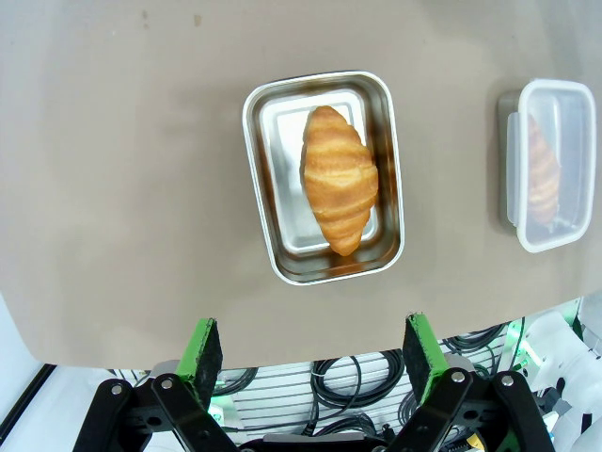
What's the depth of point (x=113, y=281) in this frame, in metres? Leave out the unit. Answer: 0.363
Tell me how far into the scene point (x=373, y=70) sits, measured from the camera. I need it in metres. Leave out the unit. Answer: 0.309
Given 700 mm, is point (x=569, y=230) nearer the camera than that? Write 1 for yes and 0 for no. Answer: 1
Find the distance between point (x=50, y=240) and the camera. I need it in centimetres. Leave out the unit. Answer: 34.1
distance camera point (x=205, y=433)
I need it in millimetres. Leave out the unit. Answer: 74
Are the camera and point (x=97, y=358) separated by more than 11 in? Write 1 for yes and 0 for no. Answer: 1
